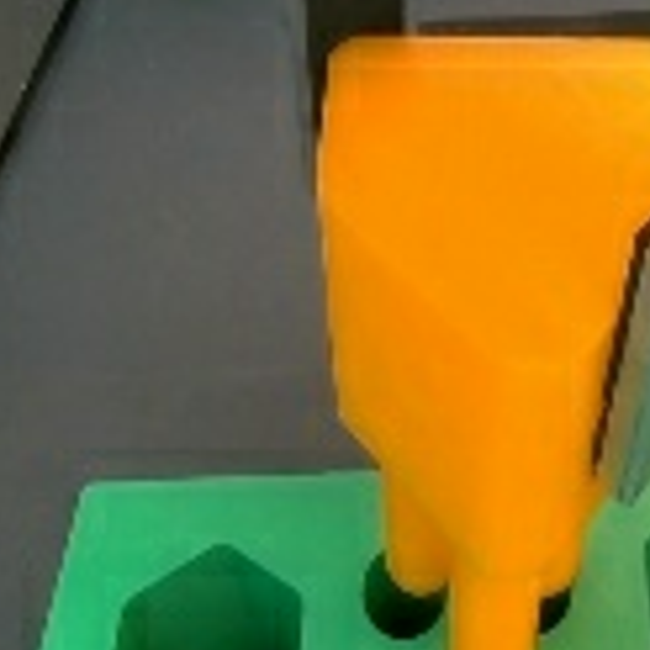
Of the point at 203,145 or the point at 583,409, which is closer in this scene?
the point at 583,409

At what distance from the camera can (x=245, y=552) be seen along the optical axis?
0.726 ft

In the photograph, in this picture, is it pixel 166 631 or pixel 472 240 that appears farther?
pixel 166 631

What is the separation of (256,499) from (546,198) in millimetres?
128

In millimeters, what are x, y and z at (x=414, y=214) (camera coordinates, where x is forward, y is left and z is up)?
(125, -14, 12)

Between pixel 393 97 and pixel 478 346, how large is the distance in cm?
4.1

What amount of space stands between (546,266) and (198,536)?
13.7cm

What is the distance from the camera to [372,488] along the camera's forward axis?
22.6 centimetres

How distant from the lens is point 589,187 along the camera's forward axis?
127 millimetres

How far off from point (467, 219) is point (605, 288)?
22 millimetres

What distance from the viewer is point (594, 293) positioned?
4.51 inches

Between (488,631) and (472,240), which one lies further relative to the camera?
(488,631)

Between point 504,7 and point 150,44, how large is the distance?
0.626 ft

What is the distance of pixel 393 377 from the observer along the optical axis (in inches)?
5.32

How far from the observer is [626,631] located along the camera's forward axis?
19.0cm

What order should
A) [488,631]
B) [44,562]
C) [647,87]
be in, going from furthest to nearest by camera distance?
[44,562]
[488,631]
[647,87]

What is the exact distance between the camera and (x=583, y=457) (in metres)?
0.124

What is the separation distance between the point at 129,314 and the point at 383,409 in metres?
0.233

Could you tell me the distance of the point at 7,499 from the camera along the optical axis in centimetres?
31.2

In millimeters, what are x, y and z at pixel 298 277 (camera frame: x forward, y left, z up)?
(355, 10, 14)

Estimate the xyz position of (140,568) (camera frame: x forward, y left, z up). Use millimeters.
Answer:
(224, 49, -49)

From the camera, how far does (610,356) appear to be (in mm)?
115

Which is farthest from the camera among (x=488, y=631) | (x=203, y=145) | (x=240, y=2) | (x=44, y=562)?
(x=240, y=2)
